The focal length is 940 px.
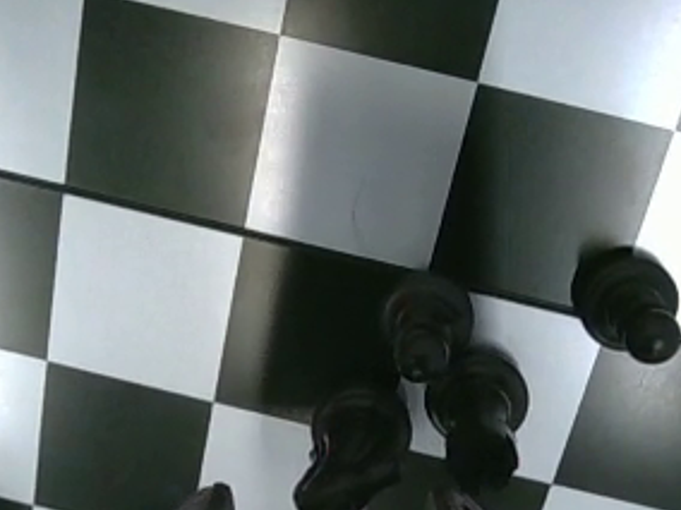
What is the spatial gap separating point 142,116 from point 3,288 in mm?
41

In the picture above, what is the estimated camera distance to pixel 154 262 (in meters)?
0.164

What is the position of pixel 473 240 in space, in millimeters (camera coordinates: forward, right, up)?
(156, 22, 2)

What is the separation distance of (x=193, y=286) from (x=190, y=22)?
4.3cm

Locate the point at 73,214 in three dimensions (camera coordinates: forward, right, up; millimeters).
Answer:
(163, -46, 7)

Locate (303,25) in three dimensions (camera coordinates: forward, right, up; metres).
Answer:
(0.150, -0.006, 0.035)

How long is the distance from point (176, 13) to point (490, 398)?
7.9 centimetres

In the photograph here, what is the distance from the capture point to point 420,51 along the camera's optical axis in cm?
14.9

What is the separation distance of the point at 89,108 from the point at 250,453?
0.066 meters

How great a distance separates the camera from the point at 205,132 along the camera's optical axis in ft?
0.514

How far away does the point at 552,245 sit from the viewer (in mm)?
155

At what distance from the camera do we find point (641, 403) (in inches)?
6.30

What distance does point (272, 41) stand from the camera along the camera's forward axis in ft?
0.497

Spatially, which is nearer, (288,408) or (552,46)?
(552,46)

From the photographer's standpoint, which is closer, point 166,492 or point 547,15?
point 547,15

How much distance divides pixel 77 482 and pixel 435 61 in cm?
10.2

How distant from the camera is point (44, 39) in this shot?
156 mm

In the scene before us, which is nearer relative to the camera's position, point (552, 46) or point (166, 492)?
point (552, 46)

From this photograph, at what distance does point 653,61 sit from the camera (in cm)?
14.6

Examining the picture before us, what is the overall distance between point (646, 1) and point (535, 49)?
0.056 ft

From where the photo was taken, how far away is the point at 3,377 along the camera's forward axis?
17.3 cm
